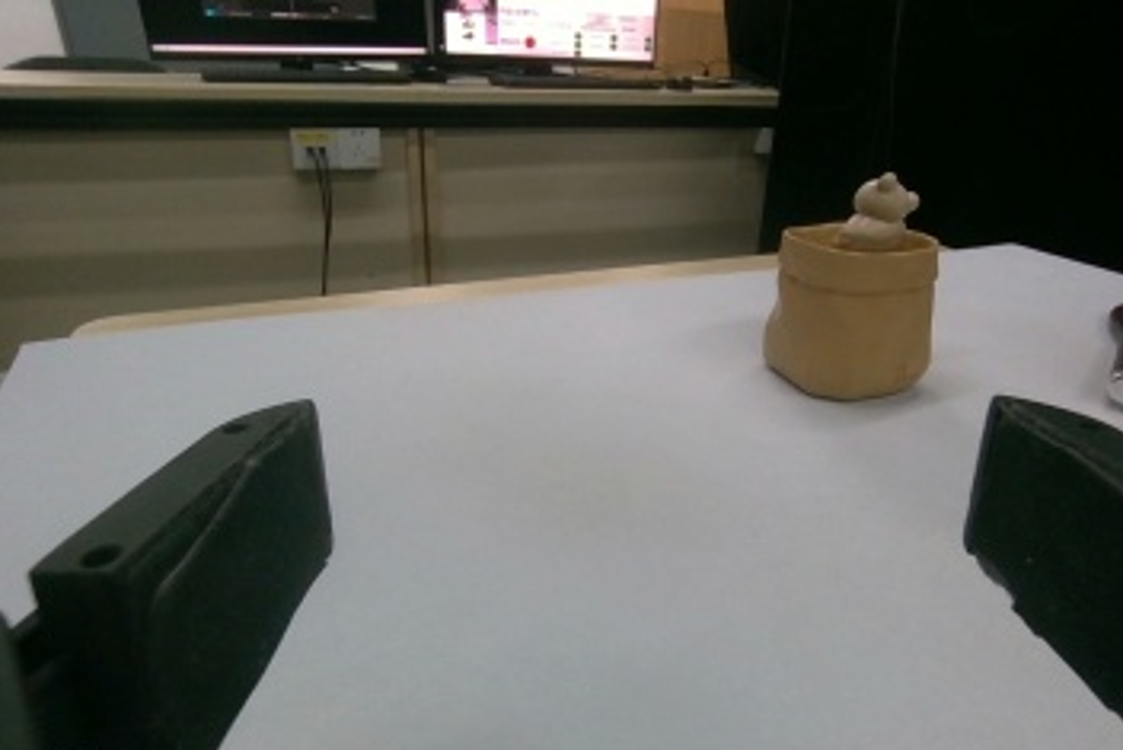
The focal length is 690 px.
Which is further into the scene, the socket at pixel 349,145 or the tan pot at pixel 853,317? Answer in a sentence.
Between the tan pot at pixel 853,317 and the socket at pixel 349,145, the one that lies farther from the camera is the socket.
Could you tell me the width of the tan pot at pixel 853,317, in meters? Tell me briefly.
The tan pot at pixel 853,317 measures 0.074 meters across.
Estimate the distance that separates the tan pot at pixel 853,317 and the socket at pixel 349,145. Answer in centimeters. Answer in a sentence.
The direct distance between the tan pot at pixel 853,317 and the socket at pixel 349,145 works out to 128.1 centimeters.
